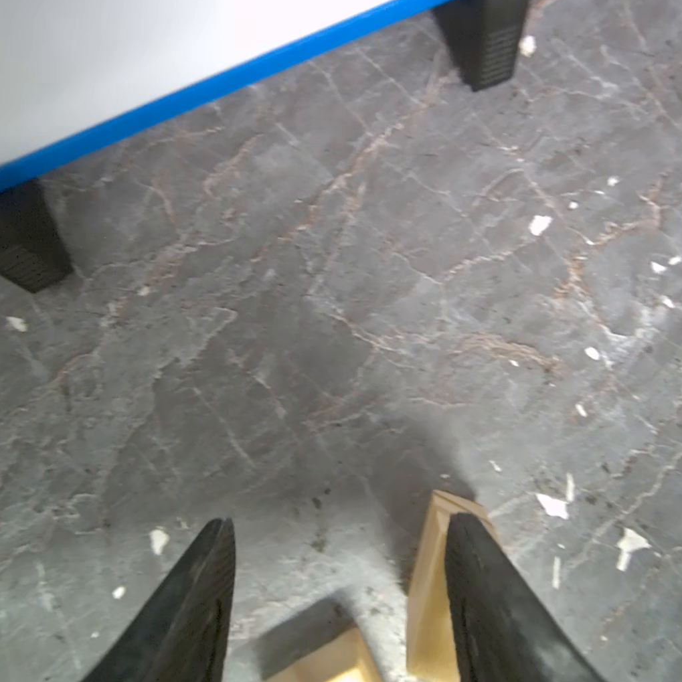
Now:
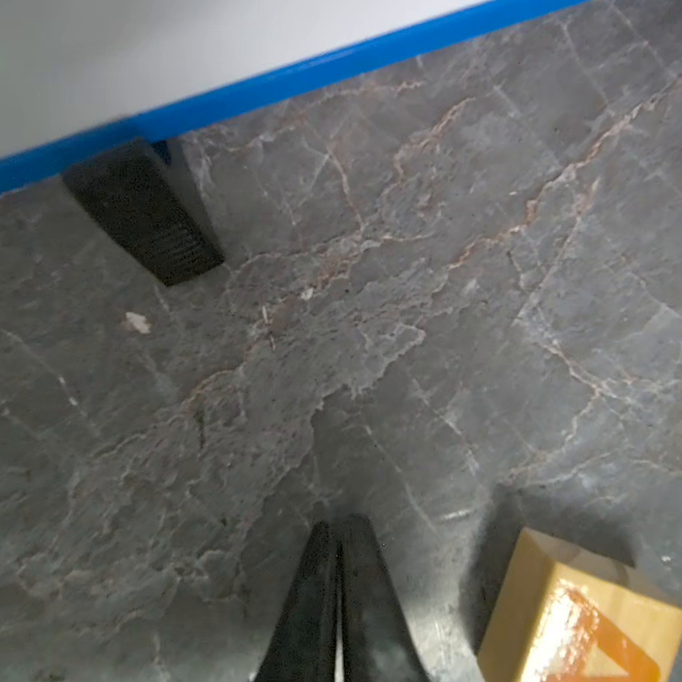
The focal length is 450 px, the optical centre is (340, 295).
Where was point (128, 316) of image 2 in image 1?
[9, 319]
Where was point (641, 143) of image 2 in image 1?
[395, 154]
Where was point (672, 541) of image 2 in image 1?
[449, 461]
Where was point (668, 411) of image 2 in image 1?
[435, 358]
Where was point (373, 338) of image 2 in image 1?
[196, 320]
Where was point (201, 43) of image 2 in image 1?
[13, 121]
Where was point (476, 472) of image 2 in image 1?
[283, 417]
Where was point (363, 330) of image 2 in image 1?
[188, 315]
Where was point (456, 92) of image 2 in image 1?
[247, 131]
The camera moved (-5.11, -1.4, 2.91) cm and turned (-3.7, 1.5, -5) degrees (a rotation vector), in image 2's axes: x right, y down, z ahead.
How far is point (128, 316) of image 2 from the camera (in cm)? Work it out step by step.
Same point in image 1: (9, 319)
Lens distortion: small
With the camera's turn undone = (9, 319) rotated by (3.7, -1.5, 5) degrees = (-9, 260)
Disparity in x = -9 - 128 = -137 px
Pixels from centre = -9 - 340 = -349 px
Depth = (focal length * move right - pixels from centre * move ahead) / disparity = (450 * (-5.11) - (-349) * 2.91) / (-137) = (-2299.5 - (-1015.59)) / (-137) = -1283.91 / (-137) = 9.4 cm
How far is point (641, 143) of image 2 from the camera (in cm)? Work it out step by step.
Same point in image 1: (395, 154)
Lens distortion: small, but non-square pixels can throw off triangulation
Depth ≈ 10.0 cm
